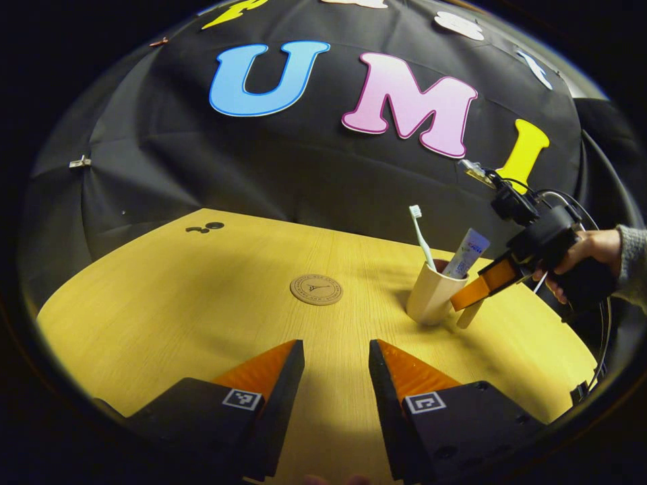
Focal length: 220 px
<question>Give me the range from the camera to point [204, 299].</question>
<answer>Close to 276 millimetres.</answer>
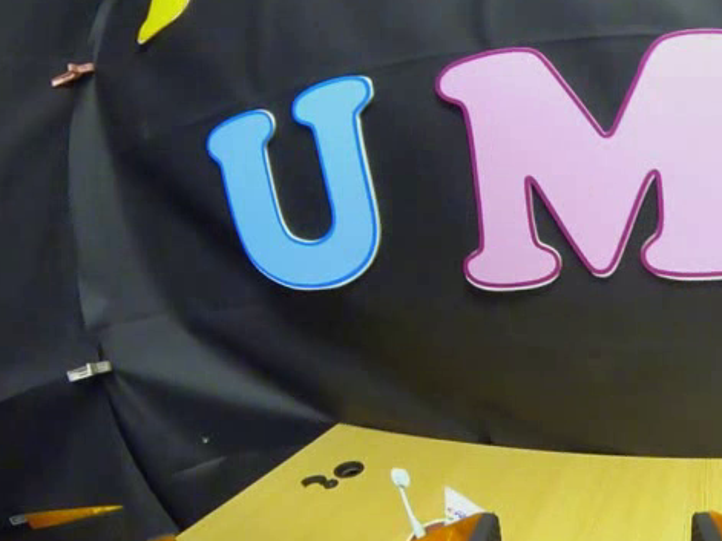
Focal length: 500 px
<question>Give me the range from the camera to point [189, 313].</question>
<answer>Close to 922 millimetres.</answer>
